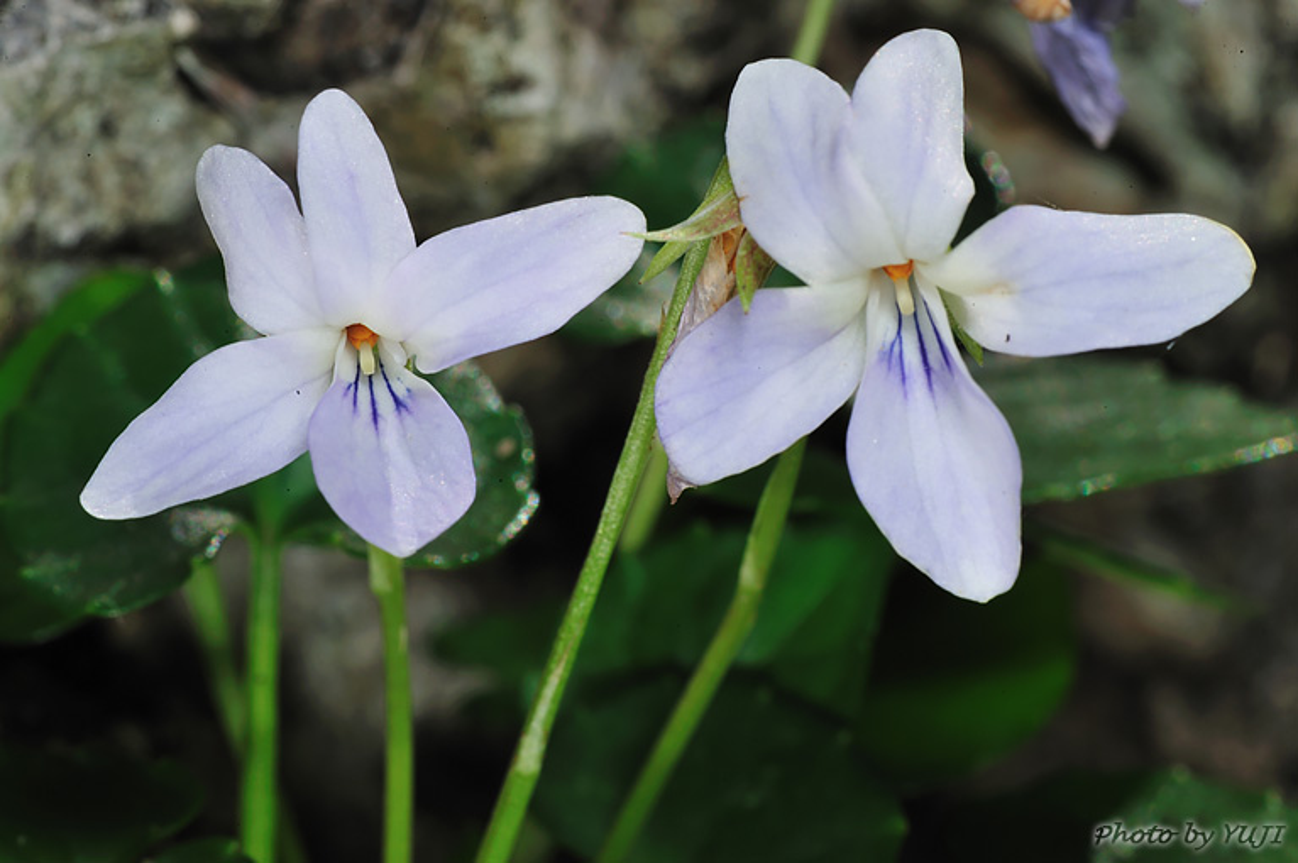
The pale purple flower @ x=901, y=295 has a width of 0.7 inches.
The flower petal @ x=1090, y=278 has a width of 0.2 inches.
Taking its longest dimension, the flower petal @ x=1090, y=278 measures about 0.5 inches.
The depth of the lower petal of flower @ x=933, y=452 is 2.9 inches.
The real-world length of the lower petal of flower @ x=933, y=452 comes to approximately 0.5 inches.
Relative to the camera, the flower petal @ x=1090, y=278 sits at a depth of 2.9 inches.
